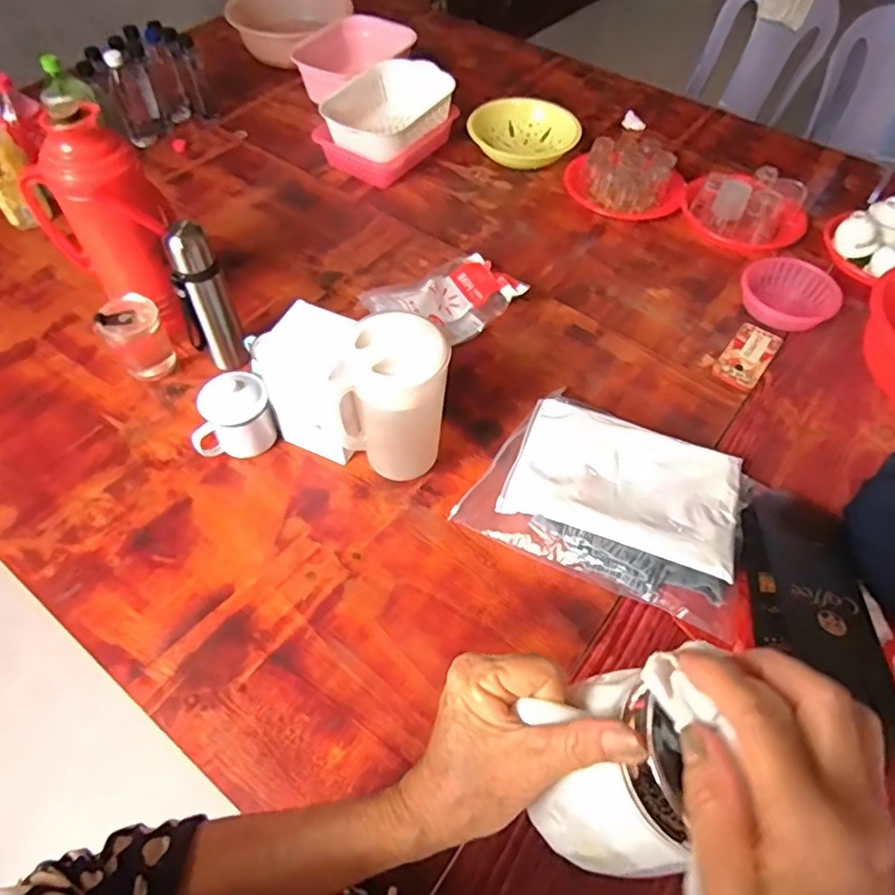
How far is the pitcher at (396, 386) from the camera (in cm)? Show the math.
Edges: (390, 312), (390, 480)
Physical span ≈ 22.7 cm
Span in the image = 480 - 312 = 168 px
Focal length ≈ 610 px
Depth = focal length · physical span / span in the image = 610 · 22.7 / 168 = 82.4 cm
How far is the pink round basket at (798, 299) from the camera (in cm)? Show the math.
Edges: (740, 293), (842, 293)
Physical span ≈ 19.1 cm
Span in the image = 842 - 740 = 102 px
Depth = focal length · physical span / span in the image = 610 · 19.1 / 102 = 114.2 cm
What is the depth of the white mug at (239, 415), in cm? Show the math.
Edges: (235, 371), (235, 458)
Physical span ≈ 12.6 cm
Span in the image = 458 - 371 = 87 px
Depth = focal length · physical span / span in the image = 610 · 12.6 / 87 = 88.3 cm
